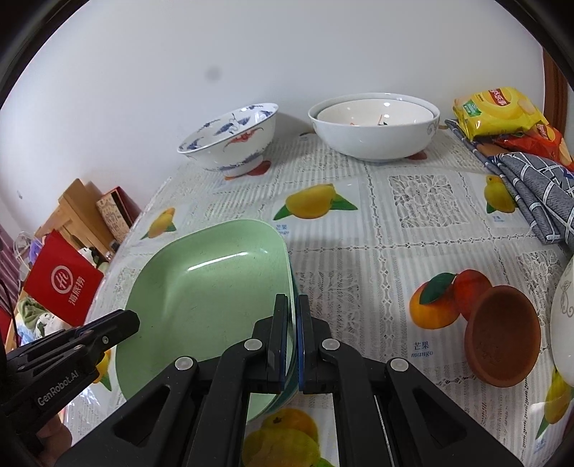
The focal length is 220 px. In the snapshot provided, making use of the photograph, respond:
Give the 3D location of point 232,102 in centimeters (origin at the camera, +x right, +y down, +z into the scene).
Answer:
(-11.8, -28.4, 36.3)

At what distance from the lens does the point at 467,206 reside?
185mm

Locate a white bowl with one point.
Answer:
[563,323]

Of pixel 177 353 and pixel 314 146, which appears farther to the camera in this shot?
pixel 314 146

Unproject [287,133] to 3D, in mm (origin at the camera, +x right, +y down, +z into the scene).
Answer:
(-9, -223, 403)

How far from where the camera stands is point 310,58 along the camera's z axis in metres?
0.286

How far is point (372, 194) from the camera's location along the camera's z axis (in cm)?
22.4

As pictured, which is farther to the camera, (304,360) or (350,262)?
(350,262)

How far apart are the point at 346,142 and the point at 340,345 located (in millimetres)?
234

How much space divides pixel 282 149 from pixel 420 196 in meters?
0.249

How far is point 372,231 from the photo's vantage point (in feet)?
0.650

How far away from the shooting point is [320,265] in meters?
0.189

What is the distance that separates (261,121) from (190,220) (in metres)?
0.168

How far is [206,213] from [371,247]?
220mm

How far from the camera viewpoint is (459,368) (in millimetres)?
101

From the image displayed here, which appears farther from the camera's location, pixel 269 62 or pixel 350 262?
pixel 269 62

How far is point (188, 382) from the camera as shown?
55 millimetres

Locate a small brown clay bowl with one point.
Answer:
(502, 334)

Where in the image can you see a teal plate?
(293, 287)

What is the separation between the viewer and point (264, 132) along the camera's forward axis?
28.4cm
